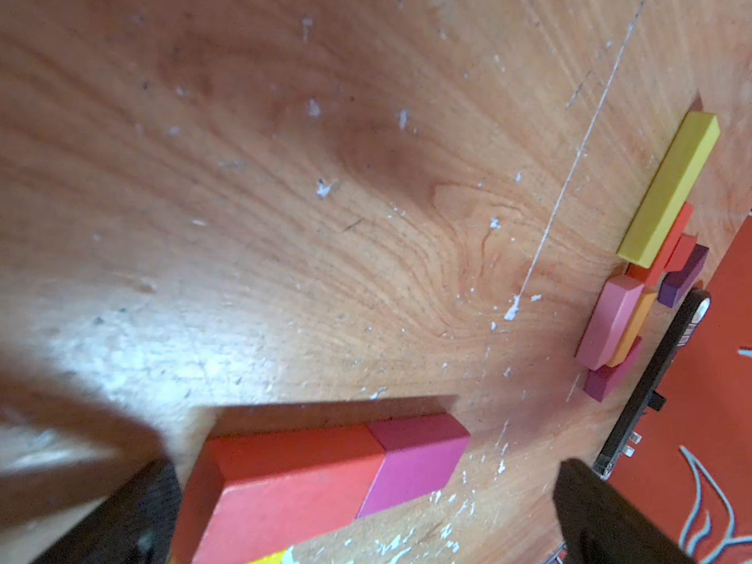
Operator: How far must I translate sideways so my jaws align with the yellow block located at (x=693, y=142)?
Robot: The side-to-side move that centers the gripper on the yellow block located at (x=693, y=142) is 8 inches right.
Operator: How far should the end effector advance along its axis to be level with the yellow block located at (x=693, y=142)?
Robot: The forward distance from the fingertips along the gripper's axis to the yellow block located at (x=693, y=142) is 7 inches.
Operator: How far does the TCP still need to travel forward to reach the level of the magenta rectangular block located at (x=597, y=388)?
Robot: Ignoring sideways offset, the magenta rectangular block located at (x=597, y=388) is ahead of the fingertips along the gripper's pointing direction by 7 inches.
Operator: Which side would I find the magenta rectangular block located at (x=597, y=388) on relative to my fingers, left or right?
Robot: The magenta rectangular block located at (x=597, y=388) lies to the gripper's right.
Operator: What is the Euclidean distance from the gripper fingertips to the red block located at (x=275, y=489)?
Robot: The distance from the fingertips to the red block located at (x=275, y=489) is 1 inch.
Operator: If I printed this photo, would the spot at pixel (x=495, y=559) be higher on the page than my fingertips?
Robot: No.
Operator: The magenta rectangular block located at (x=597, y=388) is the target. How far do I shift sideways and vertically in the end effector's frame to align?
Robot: The alignment correction needed for the magenta rectangular block located at (x=597, y=388) in the end effector's frame is 8 inches right and 6 inches down.
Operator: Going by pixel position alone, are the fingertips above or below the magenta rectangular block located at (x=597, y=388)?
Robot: The fingertips appear below the magenta rectangular block located at (x=597, y=388) in the image.
